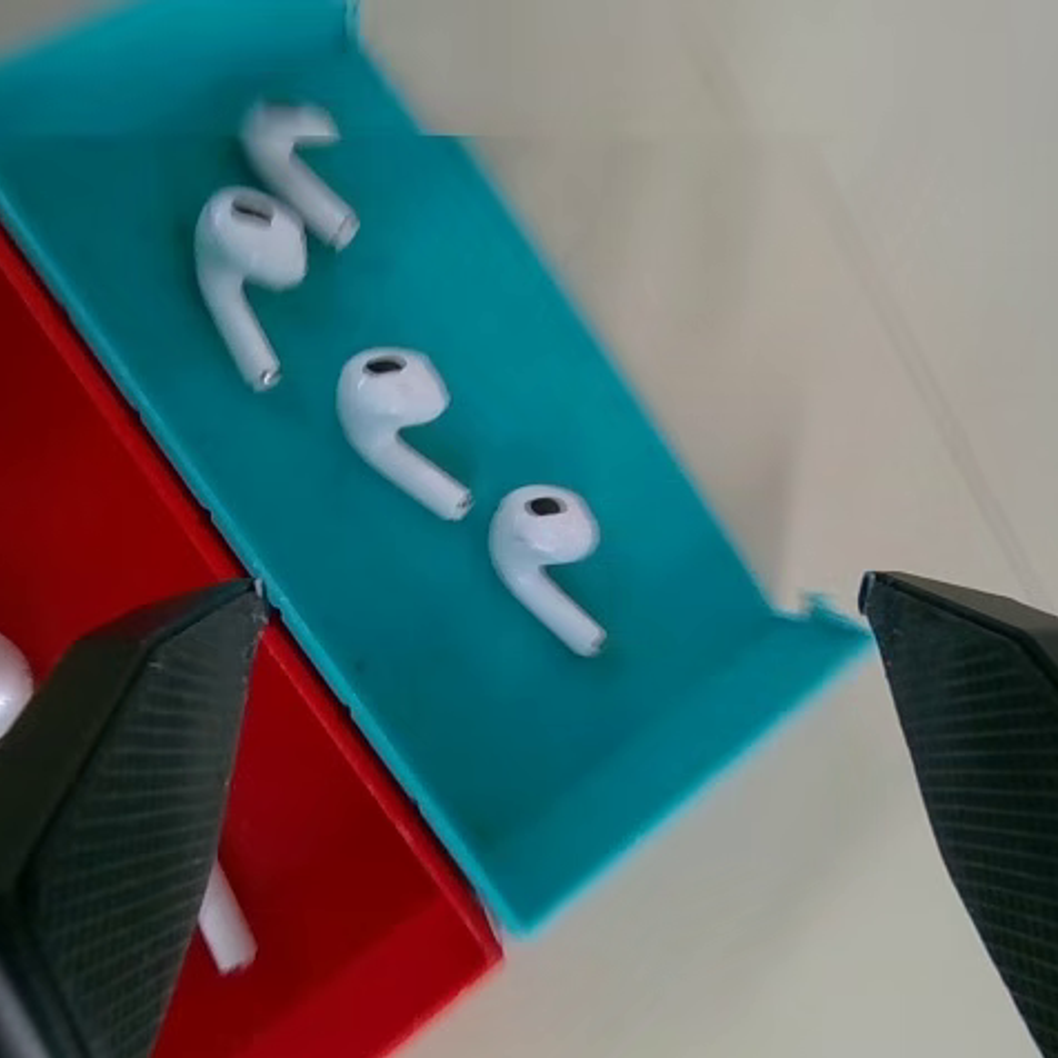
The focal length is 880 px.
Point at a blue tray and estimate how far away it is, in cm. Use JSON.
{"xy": [541, 756], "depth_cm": 18.9}
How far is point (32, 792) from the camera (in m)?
0.059
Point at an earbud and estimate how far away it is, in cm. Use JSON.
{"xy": [545, 527], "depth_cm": 19.2}
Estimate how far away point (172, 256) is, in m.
0.191
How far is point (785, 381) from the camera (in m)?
0.223
